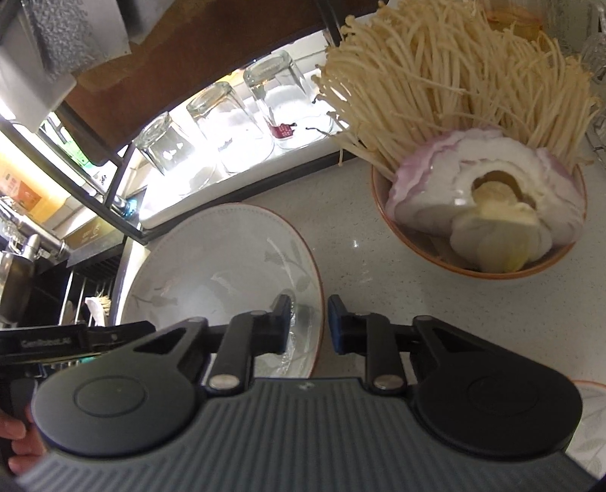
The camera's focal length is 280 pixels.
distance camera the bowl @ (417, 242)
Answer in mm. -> 115
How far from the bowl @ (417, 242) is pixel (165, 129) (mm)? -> 282
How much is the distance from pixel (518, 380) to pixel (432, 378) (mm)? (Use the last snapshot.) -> 23
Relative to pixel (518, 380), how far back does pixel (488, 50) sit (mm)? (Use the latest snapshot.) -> 61
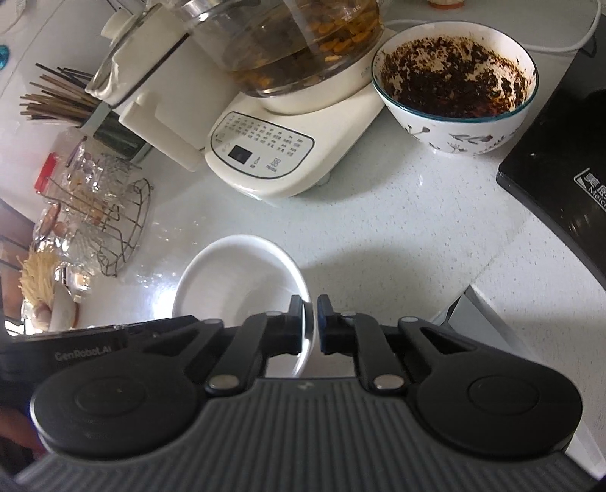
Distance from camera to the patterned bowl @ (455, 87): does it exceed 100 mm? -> Yes
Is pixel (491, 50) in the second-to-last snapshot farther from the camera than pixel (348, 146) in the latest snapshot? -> No
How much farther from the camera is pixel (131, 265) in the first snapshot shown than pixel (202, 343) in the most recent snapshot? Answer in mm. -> 223
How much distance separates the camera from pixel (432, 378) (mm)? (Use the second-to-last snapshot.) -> 54
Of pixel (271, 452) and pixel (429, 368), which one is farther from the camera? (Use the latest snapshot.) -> pixel (429, 368)
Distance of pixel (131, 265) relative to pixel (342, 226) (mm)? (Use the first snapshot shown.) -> 263
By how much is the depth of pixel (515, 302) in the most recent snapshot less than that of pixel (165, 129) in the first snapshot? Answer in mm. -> 128
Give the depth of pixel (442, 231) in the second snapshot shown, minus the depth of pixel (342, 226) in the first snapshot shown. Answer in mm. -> -36
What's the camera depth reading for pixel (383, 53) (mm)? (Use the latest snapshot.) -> 176
